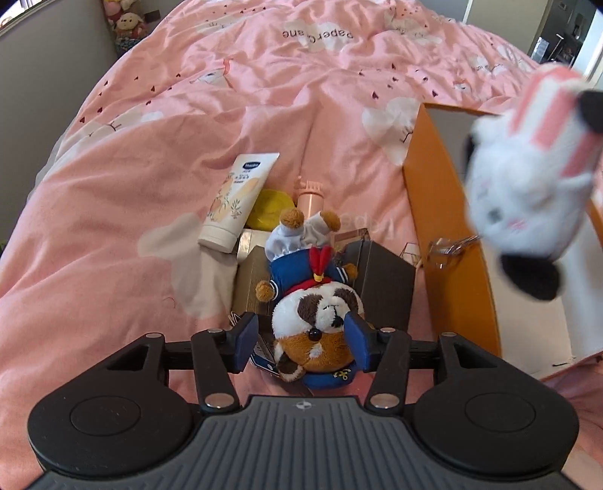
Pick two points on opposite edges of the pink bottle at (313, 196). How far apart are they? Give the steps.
True size ≈ 2.8 cm
Edge pixels: (297, 197), (323, 196)
Size in the image = √((323 − 297)² + (197 − 196)²) = 26 px
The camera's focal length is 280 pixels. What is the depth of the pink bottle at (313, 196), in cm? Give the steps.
Depth = focal length × true size / size in the image = 280 × 2.8 / 26 = 30.2 cm
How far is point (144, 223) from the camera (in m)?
0.241
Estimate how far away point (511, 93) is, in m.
0.481
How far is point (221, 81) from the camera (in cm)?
41.2
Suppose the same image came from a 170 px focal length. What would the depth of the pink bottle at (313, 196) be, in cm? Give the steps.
Depth = focal length × true size / size in the image = 170 × 2.8 / 26 = 18.3 cm
